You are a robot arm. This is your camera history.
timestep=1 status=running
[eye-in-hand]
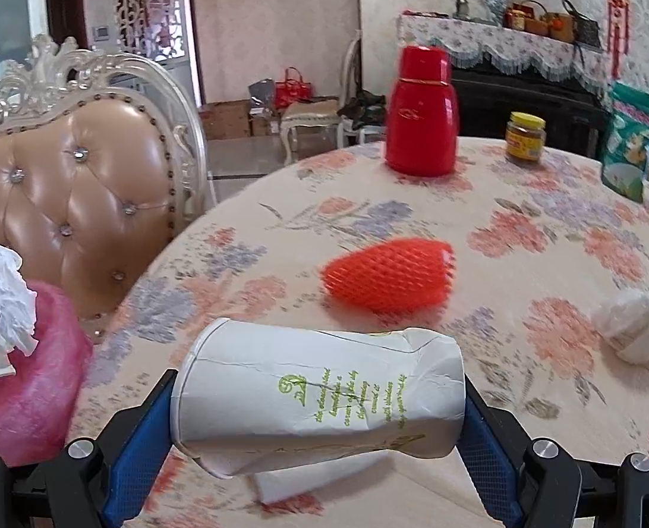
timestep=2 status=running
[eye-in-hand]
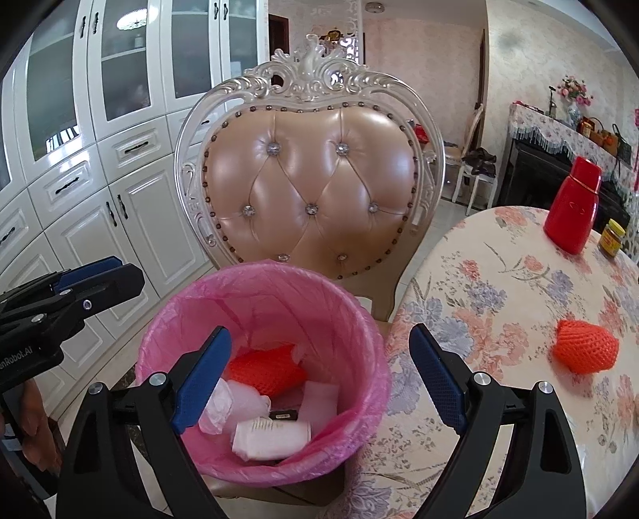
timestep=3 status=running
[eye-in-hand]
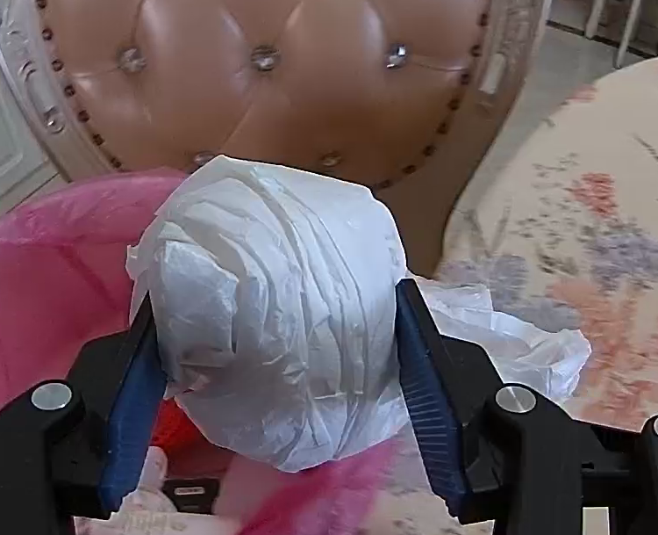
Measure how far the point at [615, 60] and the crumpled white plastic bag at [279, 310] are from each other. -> Approx. 260.8 centimeters.
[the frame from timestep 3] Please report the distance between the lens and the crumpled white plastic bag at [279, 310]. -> Approx. 9.7 centimeters.
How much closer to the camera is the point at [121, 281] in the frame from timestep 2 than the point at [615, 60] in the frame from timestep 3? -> 203.2 centimeters.
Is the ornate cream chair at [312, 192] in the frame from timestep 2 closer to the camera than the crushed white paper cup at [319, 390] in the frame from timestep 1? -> No.
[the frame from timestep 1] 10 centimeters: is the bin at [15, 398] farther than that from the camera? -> Yes.
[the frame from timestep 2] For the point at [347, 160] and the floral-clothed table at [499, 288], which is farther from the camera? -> The point at [347, 160].
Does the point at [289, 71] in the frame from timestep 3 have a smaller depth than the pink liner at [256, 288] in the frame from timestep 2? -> No.
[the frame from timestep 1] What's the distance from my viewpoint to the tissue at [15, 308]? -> Approx. 14.5 centimeters.
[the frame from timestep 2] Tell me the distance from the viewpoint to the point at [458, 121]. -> Approx. 279.1 centimeters.
